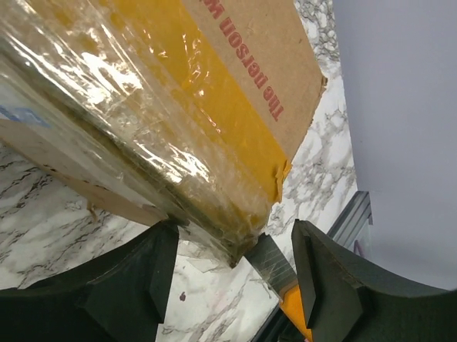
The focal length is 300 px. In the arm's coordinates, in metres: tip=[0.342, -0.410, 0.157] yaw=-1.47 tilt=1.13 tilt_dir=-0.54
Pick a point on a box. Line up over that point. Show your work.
Box: at (170, 108)
Going straight down, the gripper lands at: (235, 226)
Offset right in the image ~ -0.039 m
Offset up in the image ~ 0.052 m
Image right, in the arm's axes = (cos(yaw), sin(yaw)) = (cos(-1.47), sin(-1.47)) = (0.101, -0.995)
Image up, in the arm's axes = (-sin(yaw), cos(yaw)) = (0.995, 0.101)
Move = offset right * image right + offset up * image up = -0.039 * (0.101, -0.995) + 0.052 * (0.995, 0.101) = (0.048, 0.044) m
New position = tip + move = (0.342, -0.410) + (0.048, 0.044) = (0.390, -0.366) m
Distance to move = sqrt(0.048**2 + 0.044**2) = 0.065 m
Lined up already (within 0.02 m)? 0.065 >= 0.02, so no
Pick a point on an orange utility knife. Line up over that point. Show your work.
Orange utility knife: at (266, 257)
Going straight down, the gripper lands at: (235, 226)
Offset right in the image ~ 0.025 m
Offset up in the image ~ -0.021 m
Image right, in the arm's axes = (cos(yaw), sin(yaw)) = (cos(-1.47), sin(-1.47)) = (0.101, -0.995)
Image up, in the arm's axes = (-sin(yaw), cos(yaw)) = (0.995, 0.101)
Move = offset right * image right + offset up * image up = 0.025 * (0.101, -0.995) + (-0.021) * (0.995, 0.101) = (-0.018, -0.027) m
New position = tip + move = (0.342, -0.410) + (-0.018, -0.027) = (0.324, -0.437) m
Distance to move = sqrt((-0.018)**2 + (-0.027)**2) = 0.032 m
Lined up already (within 0.02 m)? 0.032 >= 0.02, so no
